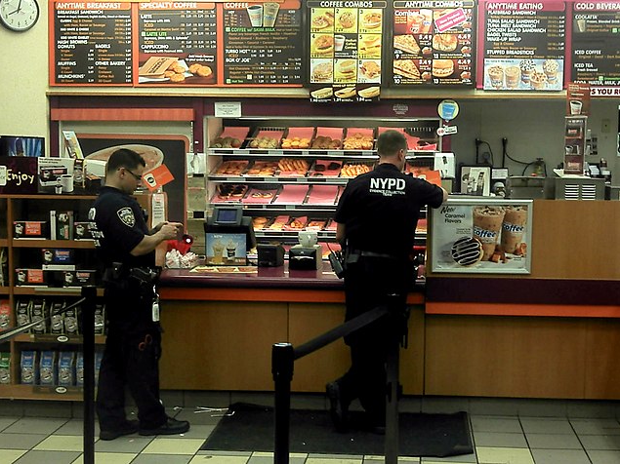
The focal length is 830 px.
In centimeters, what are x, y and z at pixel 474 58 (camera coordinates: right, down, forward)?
(141, -149, 716)

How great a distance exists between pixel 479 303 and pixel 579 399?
3.01 ft

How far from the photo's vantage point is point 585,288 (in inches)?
207

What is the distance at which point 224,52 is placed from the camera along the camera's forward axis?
7.32 meters

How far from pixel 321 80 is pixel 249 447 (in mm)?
3528

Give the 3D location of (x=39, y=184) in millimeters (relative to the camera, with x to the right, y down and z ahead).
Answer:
(-1761, -308, 5431)

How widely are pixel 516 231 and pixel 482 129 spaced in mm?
2758

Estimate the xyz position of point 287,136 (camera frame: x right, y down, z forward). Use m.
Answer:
(-0.21, -0.87, 7.64)

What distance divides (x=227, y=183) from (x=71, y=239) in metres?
2.40

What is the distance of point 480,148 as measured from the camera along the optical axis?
7878 mm

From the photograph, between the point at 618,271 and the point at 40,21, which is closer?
the point at 618,271

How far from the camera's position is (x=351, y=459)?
185 inches

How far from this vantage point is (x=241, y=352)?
18.2 ft

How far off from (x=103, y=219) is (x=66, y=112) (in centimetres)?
288

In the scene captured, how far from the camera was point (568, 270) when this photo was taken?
529 cm

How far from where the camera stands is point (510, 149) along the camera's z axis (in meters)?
7.85

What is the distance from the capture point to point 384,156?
5078mm

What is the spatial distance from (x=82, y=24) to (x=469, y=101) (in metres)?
3.57

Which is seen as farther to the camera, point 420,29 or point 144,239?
point 420,29

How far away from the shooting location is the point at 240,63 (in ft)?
24.1

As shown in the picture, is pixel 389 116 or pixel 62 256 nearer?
pixel 62 256
